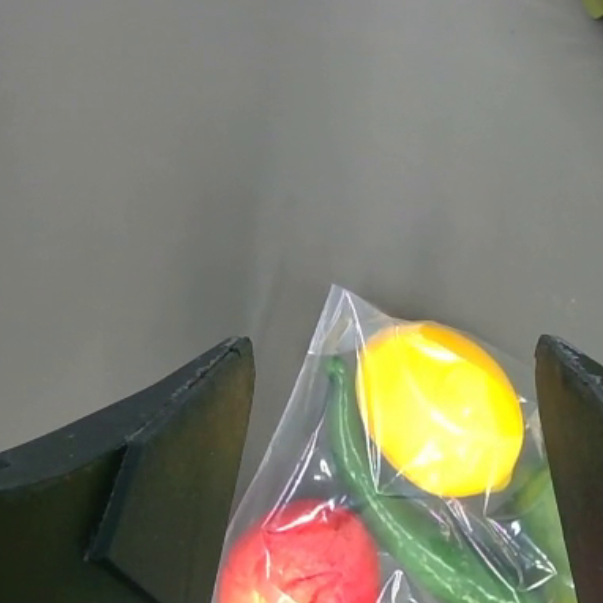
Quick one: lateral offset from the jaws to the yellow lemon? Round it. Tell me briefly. About 2 cm right, I think.
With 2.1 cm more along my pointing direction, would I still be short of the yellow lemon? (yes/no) yes
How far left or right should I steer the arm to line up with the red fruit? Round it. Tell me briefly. Looks like 4 cm left.
